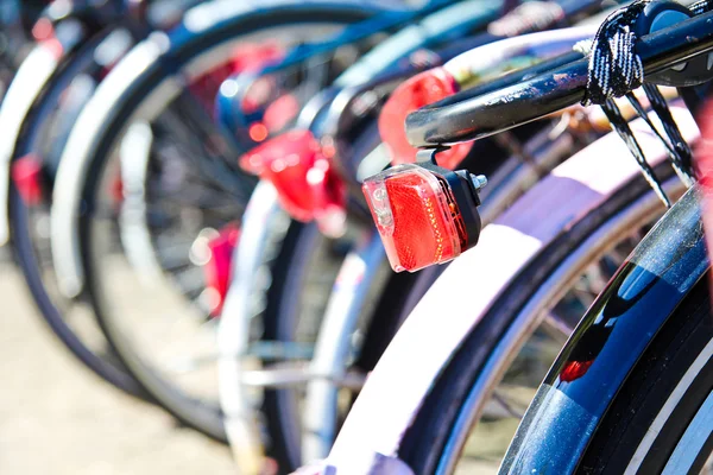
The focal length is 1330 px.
### The bicycle wheel @ <36, 214> from point <262, 4>, distance? Roughly is fine.
About 0.6 metres

### Distance of the bicycle wheel @ <36, 214> from the lens? Roughly is fine.
About 2.2 metres

### Figure out whether the bicycle tire @ <29, 253> or point <625, 407> is nearer the camera.
Point <625, 407>

